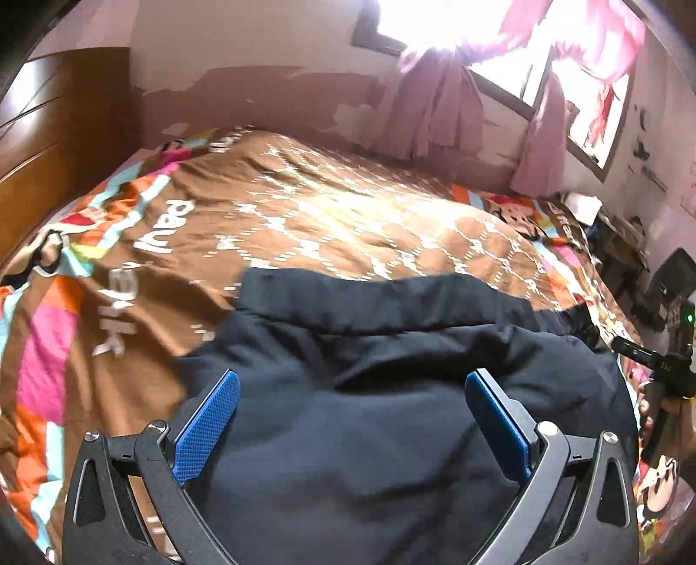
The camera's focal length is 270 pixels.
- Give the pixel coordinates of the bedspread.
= column 348, row 217
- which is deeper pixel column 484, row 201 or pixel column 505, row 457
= pixel column 484, row 201
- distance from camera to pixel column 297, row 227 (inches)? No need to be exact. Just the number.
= 14
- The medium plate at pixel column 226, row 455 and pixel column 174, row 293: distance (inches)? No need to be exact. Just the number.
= not in view
